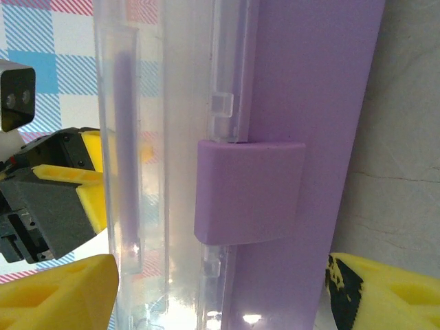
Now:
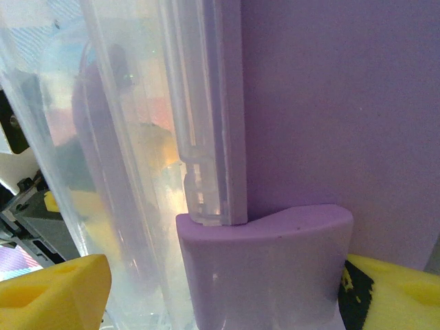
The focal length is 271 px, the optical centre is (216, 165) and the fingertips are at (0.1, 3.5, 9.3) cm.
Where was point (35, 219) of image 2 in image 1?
[29, 184]
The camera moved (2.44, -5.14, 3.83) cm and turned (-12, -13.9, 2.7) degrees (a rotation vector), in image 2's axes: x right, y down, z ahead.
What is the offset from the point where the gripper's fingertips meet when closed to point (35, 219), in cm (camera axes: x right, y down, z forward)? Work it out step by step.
In image 1: (29, 184)
Lens distortion: small
Corrected for the turn = (29, 184) rotated by (12, 13.9, -2.7) degrees = (113, 134)
Parallax in y = 134 − 219 = -85 px
Pixels from centre = 134 − 165 = -31 px
Depth = (focal length × move down − pixels from centre × move ahead) / parallax = (271 × (-5.14) − (-31) × 3.83) / (-85) = (-1392.94 − (-118.73)) / (-85) = -1274.21 / (-85) = 15.0 cm
Right of the camera ≈ -10.2 cm
Down from the camera ≈ 3.0 cm
From the fingertips = (right, down, depth) − fingertips = (-10.2, 3.0, 15.0) − (0.1, 3.5, 9.3) = (-10.3, -0.5, 5.7) cm
Would the fingertips close on that exact spot? no
